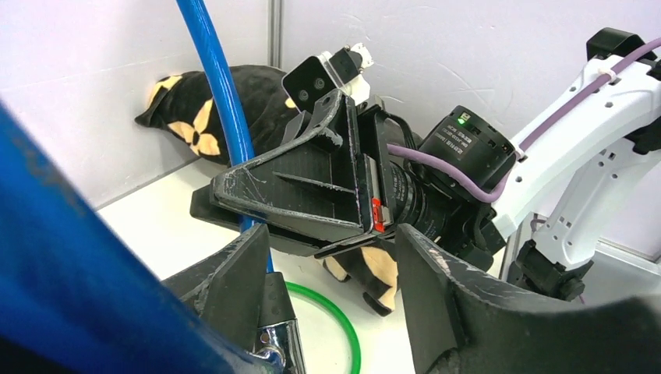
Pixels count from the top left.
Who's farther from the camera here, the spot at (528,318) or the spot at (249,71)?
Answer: The spot at (249,71).
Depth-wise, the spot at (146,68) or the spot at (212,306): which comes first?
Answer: The spot at (212,306).
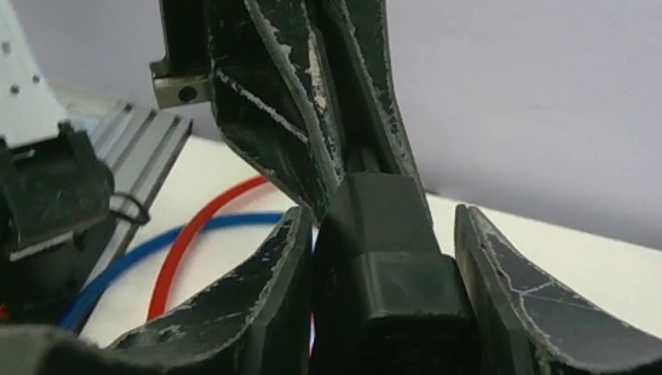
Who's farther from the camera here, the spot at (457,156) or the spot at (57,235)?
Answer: The spot at (457,156).
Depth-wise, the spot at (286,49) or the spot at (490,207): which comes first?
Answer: The spot at (286,49).
